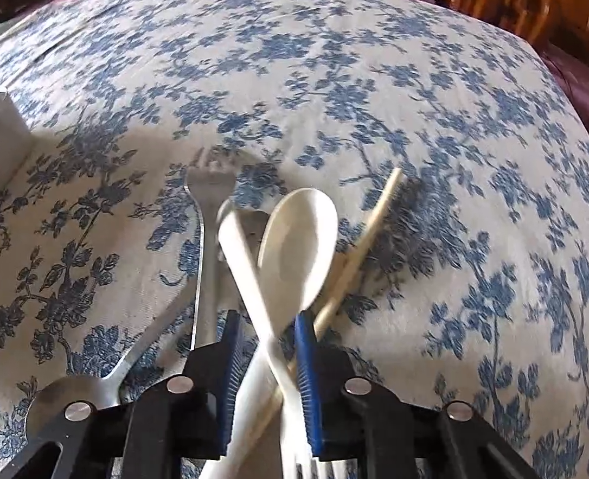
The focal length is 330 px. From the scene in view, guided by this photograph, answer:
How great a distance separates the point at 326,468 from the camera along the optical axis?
0.108 metres

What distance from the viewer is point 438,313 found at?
0.492ft

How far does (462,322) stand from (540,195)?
13.2 cm

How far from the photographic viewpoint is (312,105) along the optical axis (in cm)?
22.9

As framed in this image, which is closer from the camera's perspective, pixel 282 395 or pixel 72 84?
pixel 282 395

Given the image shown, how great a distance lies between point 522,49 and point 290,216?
1.643 feet

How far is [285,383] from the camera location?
0.406 feet

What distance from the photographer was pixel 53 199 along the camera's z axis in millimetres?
178

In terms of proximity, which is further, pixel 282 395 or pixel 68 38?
pixel 68 38

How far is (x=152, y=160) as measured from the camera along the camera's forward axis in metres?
0.196

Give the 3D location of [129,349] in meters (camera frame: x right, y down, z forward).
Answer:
(-0.074, 0.050, 0.133)

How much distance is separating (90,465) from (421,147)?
0.768 ft

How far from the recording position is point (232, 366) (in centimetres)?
8.7

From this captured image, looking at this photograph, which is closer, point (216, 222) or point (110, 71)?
point (216, 222)

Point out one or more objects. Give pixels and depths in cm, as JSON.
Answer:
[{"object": "crossed cream fork", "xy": [270, 334], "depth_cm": 13.2}, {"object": "chopstick", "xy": [357, 253], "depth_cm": 16.3}]

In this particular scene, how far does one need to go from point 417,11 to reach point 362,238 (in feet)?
1.380

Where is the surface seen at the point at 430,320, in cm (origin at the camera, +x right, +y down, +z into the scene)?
(6.6, 3.9, 14.8)

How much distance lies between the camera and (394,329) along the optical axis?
146 millimetres
